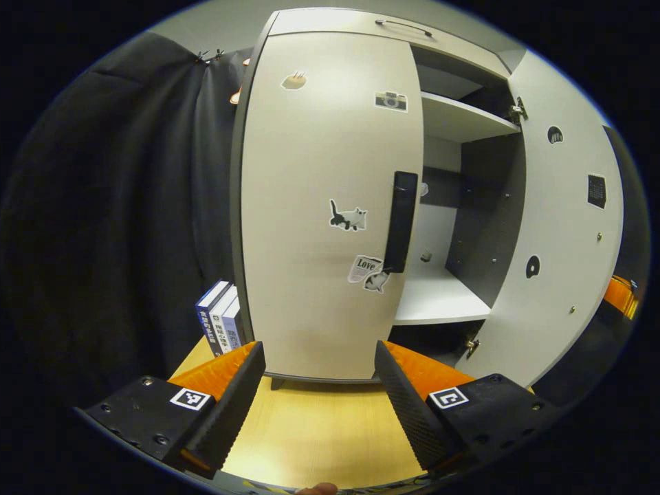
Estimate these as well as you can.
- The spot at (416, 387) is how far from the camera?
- 79 mm
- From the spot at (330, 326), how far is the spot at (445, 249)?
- 433 mm
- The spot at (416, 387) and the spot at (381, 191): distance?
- 261 mm
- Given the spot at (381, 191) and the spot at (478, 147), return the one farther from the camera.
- The spot at (478, 147)
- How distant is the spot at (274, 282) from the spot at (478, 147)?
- 600 mm
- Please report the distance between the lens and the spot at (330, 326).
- 365 mm
